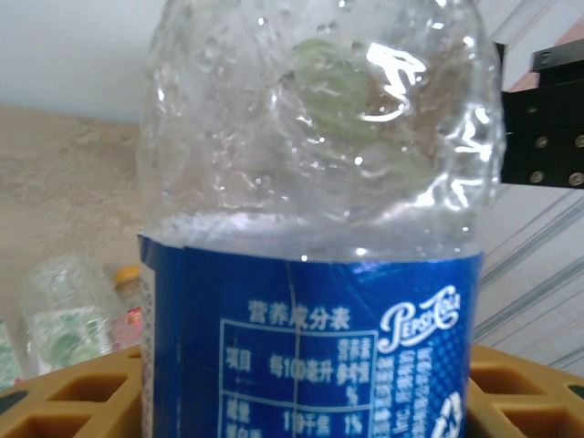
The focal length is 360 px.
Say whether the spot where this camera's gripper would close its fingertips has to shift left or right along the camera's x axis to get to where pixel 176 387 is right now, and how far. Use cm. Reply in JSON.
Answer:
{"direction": "left", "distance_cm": 1.7}

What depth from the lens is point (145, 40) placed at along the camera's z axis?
56.5 centimetres

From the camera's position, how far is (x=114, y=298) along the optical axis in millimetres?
301

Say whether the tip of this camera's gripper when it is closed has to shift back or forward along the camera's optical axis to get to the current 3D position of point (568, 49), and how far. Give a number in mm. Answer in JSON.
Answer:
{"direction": "forward", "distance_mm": 54}

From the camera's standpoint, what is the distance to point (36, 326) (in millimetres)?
291

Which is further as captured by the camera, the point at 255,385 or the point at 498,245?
the point at 498,245

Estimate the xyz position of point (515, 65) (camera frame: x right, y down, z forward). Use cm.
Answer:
(43.5, -29.1, 67.5)

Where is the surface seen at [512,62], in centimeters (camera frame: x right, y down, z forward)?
(43.1, -29.7, 67.7)

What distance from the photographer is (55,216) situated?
1.382 feet

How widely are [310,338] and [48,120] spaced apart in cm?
62.6

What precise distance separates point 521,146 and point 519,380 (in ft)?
0.430

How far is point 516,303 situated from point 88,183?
30.40 inches

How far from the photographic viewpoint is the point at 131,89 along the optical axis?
2.017 ft

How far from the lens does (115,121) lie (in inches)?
25.16

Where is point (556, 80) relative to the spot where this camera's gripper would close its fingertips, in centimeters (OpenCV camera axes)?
(11.8, -9.4, 6.2)

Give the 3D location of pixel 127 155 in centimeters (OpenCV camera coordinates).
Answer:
(-26.3, -10.0, 57.8)

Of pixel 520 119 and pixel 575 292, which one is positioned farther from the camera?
pixel 575 292

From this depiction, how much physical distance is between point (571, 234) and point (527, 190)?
0.104 m

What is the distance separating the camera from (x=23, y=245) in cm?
37.5

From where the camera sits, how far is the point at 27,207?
41.0 centimetres

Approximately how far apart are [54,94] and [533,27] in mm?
835

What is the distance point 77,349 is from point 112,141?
387 mm

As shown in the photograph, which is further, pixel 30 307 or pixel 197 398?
pixel 30 307

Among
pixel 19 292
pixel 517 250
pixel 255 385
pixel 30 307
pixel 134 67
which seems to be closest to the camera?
pixel 255 385

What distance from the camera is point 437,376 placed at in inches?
1.96

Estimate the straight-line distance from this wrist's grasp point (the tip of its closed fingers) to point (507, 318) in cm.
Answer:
75.4

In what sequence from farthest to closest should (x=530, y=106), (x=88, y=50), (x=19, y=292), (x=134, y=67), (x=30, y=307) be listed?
(x=134, y=67), (x=88, y=50), (x=19, y=292), (x=30, y=307), (x=530, y=106)
